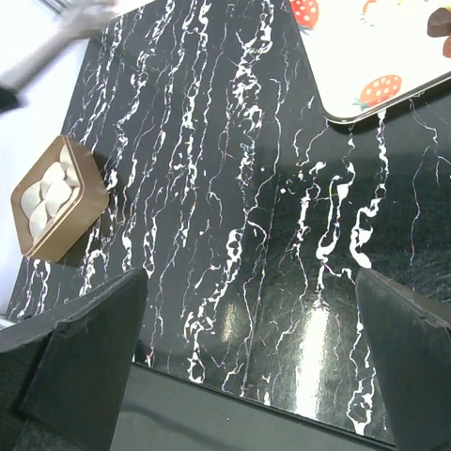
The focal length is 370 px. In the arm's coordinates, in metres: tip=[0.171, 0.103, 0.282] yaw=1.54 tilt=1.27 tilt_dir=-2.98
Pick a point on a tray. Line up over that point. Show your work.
Tray: pixel (392, 61)
Spot straight below the gripper: (394, 327)
Offset right in the picture ≈ 0.040 m
Offset up in the picture ≈ 0.310 m
Picture right, in the arm's axes = (cos(yaw), sin(yaw)) = (cos(1.54), sin(1.54)) = (0.031, 1.000)
Picture up, in the arm's axes = (-sin(yaw), cos(yaw)) = (-1.000, 0.031)
Move = offset right × picture right + offset up × picture up = 0.040 × (0.031, 1.000) + 0.310 × (-1.000, 0.031) = (-0.309, 0.050) m
Goal = tip + move = (0.171, 0.103) + (-0.309, 0.050) = (-0.138, 0.153) m
Length of the move = √((-0.309)² + 0.050²) = 0.313 m
Lined up to begin with (within 0.02 m)? 0.313 ≥ 0.02, so no
